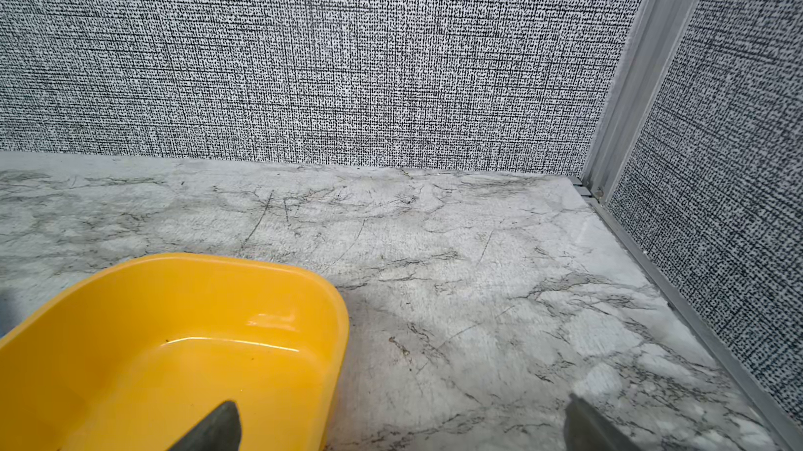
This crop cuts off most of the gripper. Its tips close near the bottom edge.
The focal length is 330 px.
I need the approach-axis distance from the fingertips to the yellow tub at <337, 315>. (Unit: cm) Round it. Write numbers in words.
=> eight centimetres
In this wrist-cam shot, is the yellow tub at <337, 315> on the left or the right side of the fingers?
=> left
